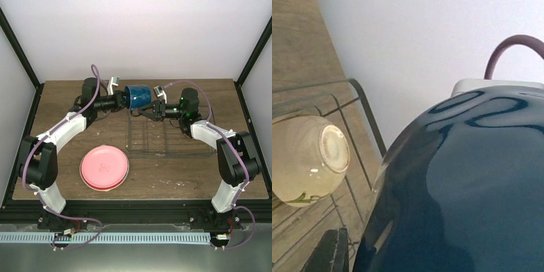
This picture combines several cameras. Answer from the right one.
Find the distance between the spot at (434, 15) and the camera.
68.1 cm.
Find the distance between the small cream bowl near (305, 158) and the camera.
37.8 cm.
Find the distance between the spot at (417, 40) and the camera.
69.8 cm.
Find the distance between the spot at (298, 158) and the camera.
37.6 cm.
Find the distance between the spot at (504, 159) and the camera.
8.1 cm.
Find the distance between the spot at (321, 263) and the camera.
7.0 cm.
